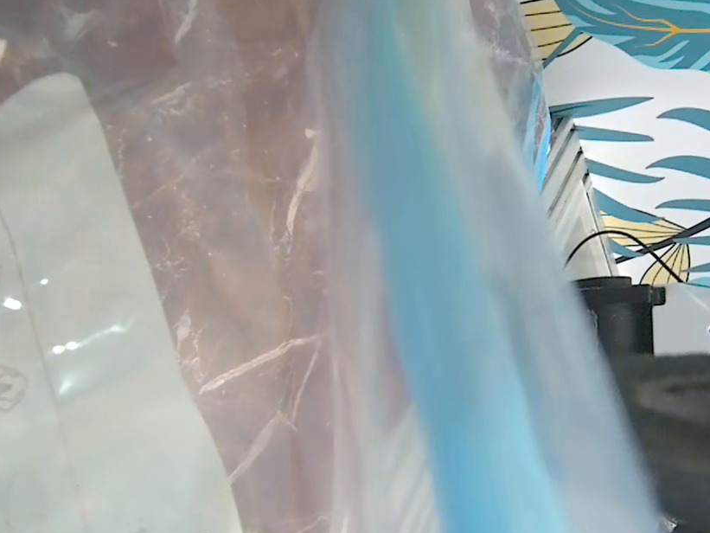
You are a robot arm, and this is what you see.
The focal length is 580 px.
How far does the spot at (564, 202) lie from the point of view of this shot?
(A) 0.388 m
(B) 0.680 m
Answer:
B
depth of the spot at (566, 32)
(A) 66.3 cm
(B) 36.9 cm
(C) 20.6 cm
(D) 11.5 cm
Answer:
A
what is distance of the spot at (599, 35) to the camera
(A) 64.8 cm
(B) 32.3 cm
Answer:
A
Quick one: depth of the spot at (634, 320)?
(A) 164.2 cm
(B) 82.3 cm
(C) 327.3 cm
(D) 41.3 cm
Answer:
D
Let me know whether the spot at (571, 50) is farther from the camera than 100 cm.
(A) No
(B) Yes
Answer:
A
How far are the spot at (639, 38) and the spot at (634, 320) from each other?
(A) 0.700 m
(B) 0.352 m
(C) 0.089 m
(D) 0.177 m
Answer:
B
